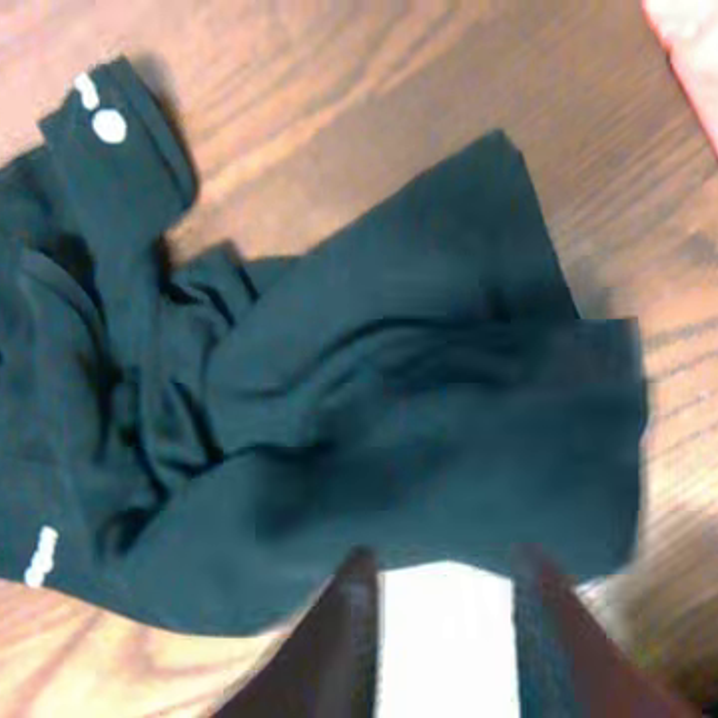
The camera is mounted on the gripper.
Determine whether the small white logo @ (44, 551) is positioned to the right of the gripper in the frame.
no
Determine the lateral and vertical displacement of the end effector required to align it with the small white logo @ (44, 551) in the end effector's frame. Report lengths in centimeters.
left 24.1 cm; down 19.8 cm
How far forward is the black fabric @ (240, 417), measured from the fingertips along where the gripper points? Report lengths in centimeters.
about 24.8 cm
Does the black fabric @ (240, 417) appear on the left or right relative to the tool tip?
left
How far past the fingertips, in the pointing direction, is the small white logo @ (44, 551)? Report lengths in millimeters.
about 231 mm
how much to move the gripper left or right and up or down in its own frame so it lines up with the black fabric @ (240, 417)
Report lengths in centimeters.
left 11.6 cm; down 11.4 cm
